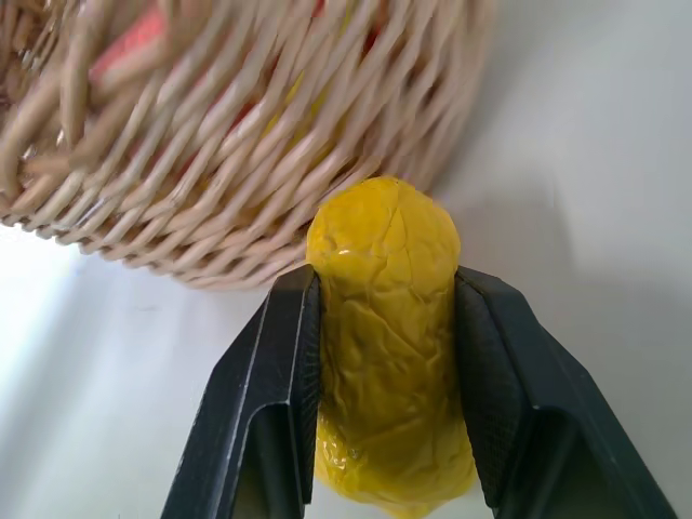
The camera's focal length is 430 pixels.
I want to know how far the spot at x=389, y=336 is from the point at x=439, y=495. I get 3.2 cm.
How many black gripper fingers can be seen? Two
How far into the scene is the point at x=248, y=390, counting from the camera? Looks like 6.1 cm.
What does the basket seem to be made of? Woven wicker
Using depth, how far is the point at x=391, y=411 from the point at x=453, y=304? Just about 2.3 cm.
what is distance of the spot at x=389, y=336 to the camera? Estimated at 7.7 cm.
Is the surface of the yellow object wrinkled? Yes, its surface is covered in wrinkles and creases.
